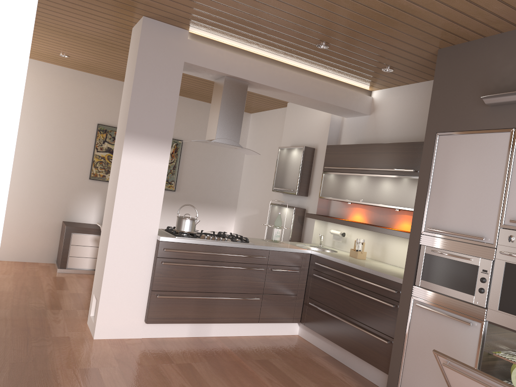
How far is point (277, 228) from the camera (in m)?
4.77
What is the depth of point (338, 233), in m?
5.00
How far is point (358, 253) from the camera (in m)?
4.46
